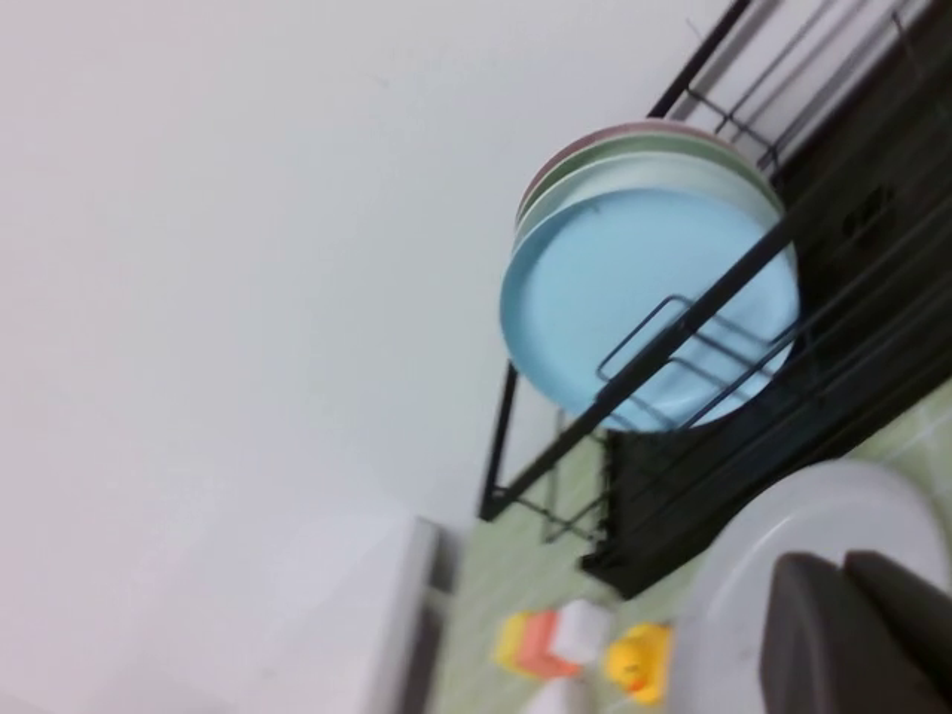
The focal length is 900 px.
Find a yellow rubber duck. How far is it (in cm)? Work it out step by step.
Pixel: (635, 661)
Opposite edges: (606, 659), (668, 666)
Apparent span = √((668 - 606)² + (666 - 659)²) = 62 px
True span ≈ 3.6 cm
Distance from the camera = focal length × true span / apparent span = 900 × 3.6 / 62 = 52.3 cm
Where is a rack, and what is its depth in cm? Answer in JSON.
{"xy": [857, 164], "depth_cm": 39.6}
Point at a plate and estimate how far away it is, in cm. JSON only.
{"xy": [830, 509], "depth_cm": 49.2}
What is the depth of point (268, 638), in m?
1.242
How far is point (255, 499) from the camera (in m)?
1.054
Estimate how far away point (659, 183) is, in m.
0.510
